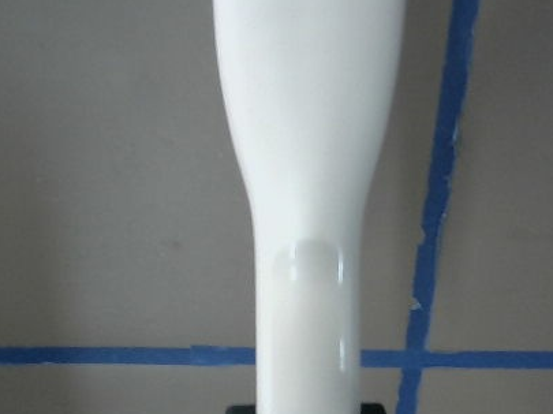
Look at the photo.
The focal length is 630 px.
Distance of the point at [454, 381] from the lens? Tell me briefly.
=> The point at [454, 381] sits about 29.5 cm away.
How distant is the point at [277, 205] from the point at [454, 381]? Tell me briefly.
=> 19.0 cm
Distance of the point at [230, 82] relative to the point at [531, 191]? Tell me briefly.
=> 16.0 cm
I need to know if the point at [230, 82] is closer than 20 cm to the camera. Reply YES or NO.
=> YES
